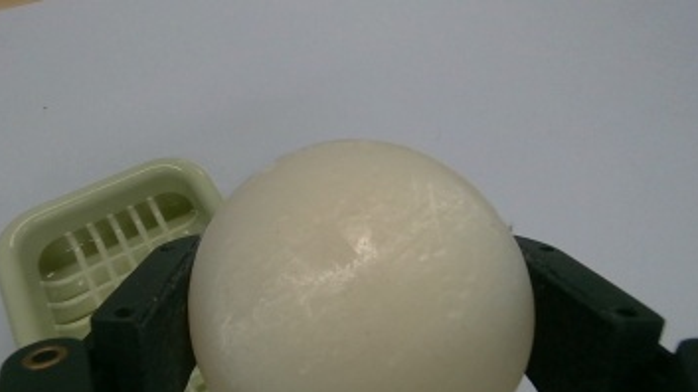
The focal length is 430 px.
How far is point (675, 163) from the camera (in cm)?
24.0
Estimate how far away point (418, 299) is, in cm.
6.8
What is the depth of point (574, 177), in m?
0.231
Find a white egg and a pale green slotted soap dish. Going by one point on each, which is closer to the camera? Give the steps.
White egg: pixel (364, 313), depth ≈ 6.8 cm
Pale green slotted soap dish: pixel (72, 246), depth ≈ 17.5 cm
Comparison: 6.8 < 17.5
Answer: white egg
